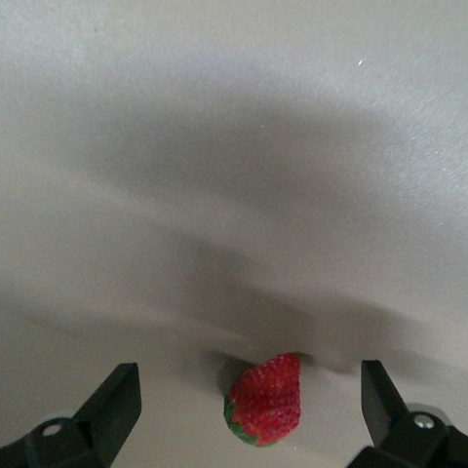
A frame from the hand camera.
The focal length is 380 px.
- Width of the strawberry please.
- In reality, the strawberry is 3.0 cm wide.
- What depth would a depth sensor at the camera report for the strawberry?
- The z-distance from the camera to the strawberry is 14.7 cm.
